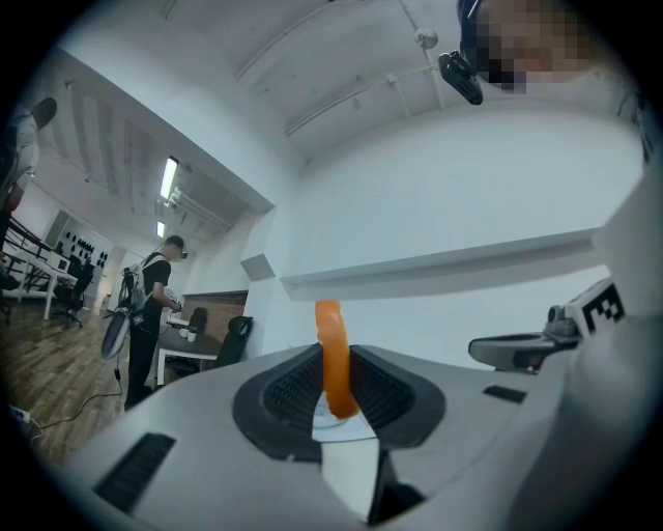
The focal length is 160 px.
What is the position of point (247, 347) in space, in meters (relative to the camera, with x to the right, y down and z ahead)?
(-0.674, 0.645, 1.042)

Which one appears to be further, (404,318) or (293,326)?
(293,326)

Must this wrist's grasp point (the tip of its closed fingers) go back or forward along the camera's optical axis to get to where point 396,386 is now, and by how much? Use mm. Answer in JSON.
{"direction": "back", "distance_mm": 45}

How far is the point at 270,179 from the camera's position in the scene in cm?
130.7

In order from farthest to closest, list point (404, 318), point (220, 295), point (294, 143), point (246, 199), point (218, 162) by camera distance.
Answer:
point (220, 295), point (294, 143), point (246, 199), point (218, 162), point (404, 318)

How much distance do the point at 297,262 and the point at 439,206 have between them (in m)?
0.958

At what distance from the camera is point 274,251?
116.5 centimetres

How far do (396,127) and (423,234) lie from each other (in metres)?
1.292

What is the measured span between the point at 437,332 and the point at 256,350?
114.3 centimetres

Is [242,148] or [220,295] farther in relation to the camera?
[220,295]

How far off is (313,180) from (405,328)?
60.84 inches

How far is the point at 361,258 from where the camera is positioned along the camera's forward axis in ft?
2.749

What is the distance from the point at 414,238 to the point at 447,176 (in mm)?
460

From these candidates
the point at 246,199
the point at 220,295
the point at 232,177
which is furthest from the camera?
the point at 220,295

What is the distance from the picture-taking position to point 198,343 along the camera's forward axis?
4.448 feet

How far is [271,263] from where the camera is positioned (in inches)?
44.70

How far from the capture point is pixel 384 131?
1.222 meters

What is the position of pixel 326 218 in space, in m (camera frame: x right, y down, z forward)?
(-0.051, -0.351, 1.135)

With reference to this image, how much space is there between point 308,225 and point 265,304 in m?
0.699

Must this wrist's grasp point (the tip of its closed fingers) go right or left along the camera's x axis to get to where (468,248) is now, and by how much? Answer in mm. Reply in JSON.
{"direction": "right", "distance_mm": 578}

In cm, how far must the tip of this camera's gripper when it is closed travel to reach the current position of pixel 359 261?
73.9

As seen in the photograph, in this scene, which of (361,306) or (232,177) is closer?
(361,306)

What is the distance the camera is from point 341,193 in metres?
1.161

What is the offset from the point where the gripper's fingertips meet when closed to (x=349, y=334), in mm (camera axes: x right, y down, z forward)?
(86, 354, 760)

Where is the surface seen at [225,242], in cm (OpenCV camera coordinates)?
(-210.5, -44.9, 266.5)

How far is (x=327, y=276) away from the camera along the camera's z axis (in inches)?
40.32

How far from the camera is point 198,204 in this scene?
2209 millimetres
